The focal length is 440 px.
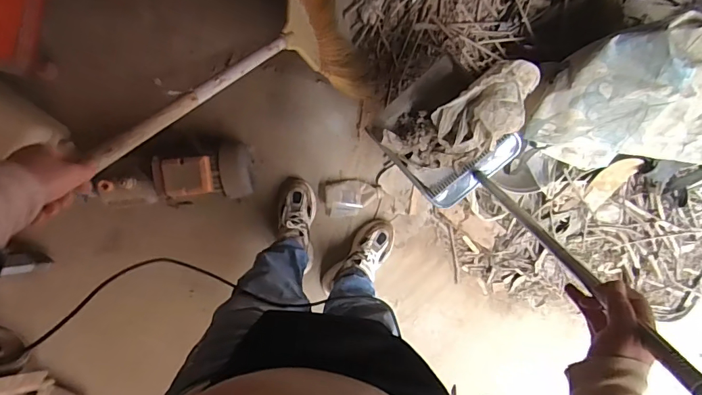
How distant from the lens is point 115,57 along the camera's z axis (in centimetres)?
114.5

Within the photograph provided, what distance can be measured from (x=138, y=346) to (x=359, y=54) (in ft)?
3.355

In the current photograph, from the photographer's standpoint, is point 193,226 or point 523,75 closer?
point 523,75

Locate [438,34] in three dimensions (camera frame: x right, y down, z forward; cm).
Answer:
(22.7, -42.1, 114.3)

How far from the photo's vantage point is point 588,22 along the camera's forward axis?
1.055 meters

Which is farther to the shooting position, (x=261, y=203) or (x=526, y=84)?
(x=261, y=203)

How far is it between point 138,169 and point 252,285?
20.03 inches

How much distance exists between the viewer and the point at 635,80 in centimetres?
89.4

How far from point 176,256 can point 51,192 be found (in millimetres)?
867

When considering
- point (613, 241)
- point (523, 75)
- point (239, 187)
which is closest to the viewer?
point (523, 75)

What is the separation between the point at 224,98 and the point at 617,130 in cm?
95.6

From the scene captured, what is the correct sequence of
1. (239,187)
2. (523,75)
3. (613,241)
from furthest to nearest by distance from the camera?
1. (613,241)
2. (239,187)
3. (523,75)

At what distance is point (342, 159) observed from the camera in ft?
3.973

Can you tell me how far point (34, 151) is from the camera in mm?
449

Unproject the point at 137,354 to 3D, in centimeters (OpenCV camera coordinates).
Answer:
(-60.6, 44.7, 125.5)

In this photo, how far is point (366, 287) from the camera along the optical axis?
1046 mm

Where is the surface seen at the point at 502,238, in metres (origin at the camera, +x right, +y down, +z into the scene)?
(0.406, 0.109, 1.180)

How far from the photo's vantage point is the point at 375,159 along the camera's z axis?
3.949 feet

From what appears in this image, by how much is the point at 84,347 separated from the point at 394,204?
95.9 cm

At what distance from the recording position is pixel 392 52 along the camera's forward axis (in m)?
1.156

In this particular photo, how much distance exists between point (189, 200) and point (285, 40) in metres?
0.553

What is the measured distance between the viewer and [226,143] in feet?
3.625

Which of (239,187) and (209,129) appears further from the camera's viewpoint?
(209,129)
